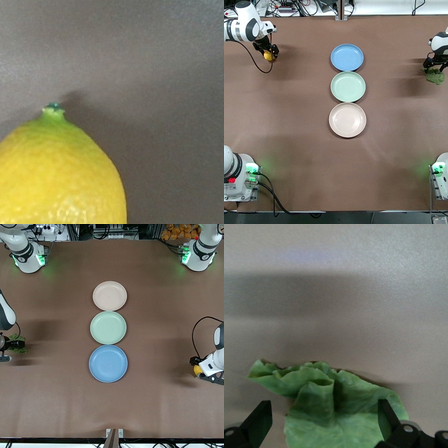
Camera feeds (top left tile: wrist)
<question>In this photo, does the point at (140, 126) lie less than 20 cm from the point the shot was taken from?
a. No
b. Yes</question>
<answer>b</answer>
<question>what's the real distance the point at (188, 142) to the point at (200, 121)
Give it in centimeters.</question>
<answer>1.1 cm</answer>
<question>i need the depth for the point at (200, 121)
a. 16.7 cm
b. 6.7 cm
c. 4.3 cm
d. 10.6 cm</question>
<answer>a</answer>
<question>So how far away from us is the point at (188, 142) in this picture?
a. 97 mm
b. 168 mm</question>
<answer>b</answer>
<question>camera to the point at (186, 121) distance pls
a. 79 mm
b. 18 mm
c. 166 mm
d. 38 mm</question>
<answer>c</answer>
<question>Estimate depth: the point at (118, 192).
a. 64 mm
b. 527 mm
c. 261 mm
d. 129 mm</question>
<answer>d</answer>
